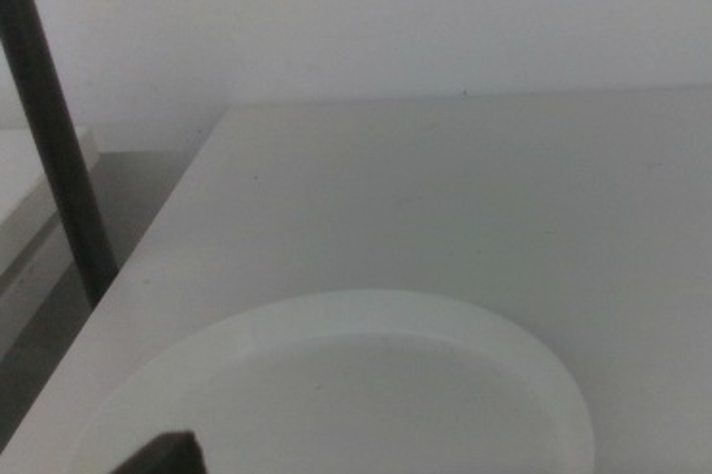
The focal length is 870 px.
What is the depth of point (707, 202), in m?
0.483
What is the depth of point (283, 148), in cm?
58.4
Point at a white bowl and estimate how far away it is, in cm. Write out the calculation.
Position in the image: (340, 436)
Edge pixels: (81, 448), (593, 448)
Span in pixels = 593 − 81 = 512 px
True span ≈ 19.2 cm
Distance = focal length × true span / span in pixels = 870 × 19.2 / 512 = 32.6 cm
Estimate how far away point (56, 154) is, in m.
0.418
